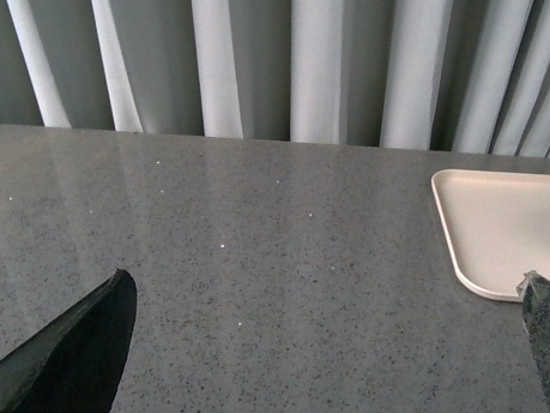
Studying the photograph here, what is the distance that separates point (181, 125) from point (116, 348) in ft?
2.198

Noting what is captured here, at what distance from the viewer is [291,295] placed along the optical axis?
16.96 inches

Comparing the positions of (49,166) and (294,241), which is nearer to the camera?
(294,241)

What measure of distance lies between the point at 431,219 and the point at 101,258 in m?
0.354

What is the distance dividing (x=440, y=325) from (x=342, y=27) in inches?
14.65

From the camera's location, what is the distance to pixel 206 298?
1.403ft

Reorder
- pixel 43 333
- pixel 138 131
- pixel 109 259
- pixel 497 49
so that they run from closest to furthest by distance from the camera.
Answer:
pixel 43 333, pixel 109 259, pixel 497 49, pixel 138 131

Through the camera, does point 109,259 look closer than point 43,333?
No

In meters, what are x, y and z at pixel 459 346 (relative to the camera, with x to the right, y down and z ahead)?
(0.148, 0.111, 0.383)

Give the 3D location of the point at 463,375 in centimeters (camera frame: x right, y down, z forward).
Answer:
(14.1, 12.6, 36.0)

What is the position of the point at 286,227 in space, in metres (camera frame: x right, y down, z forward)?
(0.013, 0.022, 0.519)

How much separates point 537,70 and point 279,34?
0.331 meters

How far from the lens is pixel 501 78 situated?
597 millimetres

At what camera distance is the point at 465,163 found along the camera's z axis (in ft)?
2.119

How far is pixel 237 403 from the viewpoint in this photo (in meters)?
0.341

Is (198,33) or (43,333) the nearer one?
(43,333)

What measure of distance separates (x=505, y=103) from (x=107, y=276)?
54.1 centimetres

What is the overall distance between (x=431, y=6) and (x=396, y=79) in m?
0.104

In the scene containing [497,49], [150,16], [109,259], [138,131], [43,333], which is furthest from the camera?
[138,131]

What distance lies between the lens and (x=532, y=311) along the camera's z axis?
9.4cm

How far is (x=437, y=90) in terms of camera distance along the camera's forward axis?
643mm

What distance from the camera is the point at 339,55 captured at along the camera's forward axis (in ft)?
1.978

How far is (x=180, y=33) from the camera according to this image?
649mm
